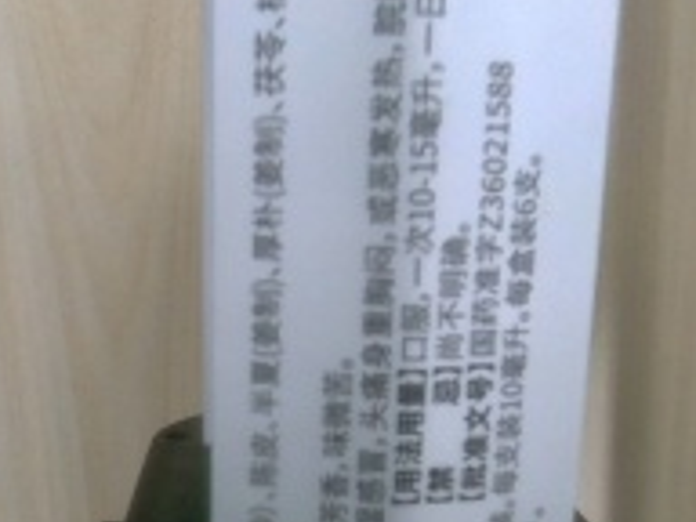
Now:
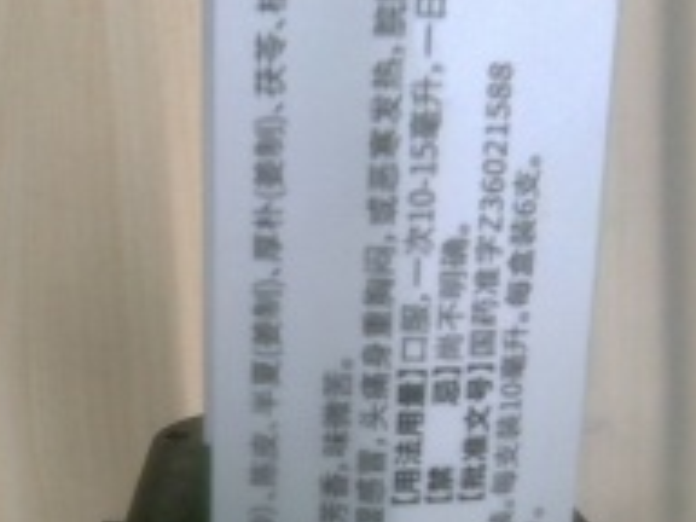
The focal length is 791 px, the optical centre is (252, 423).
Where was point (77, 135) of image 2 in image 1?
hidden
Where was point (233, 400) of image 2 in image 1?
moved
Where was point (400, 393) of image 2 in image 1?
moved
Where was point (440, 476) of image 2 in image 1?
moved
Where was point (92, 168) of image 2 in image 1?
hidden
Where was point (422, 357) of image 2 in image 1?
moved
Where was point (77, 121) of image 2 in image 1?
hidden
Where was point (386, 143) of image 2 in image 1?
moved
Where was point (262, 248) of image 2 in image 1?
moved
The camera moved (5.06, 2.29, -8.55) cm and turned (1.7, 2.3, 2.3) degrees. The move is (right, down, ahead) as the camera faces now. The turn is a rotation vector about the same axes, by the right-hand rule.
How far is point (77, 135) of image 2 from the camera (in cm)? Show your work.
Match in image 1: hidden, so can't triangulate
Estimated depth ~ 26.5 cm
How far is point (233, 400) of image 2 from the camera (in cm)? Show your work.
Match in image 1: it moved, so can't triangulate
Estimated depth ~ 6.3 cm
